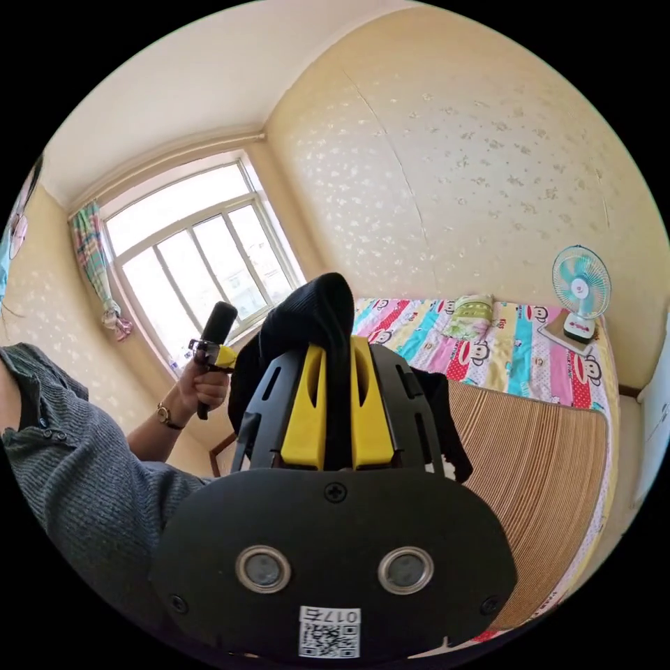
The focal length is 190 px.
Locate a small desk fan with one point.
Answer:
(581,293)

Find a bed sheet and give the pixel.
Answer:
(502, 356)

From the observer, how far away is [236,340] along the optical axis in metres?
1.821

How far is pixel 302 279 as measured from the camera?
2.139 m

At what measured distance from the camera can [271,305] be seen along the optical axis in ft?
6.738

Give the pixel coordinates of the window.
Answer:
(195, 258)

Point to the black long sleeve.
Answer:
(317, 307)

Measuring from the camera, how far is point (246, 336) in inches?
73.69
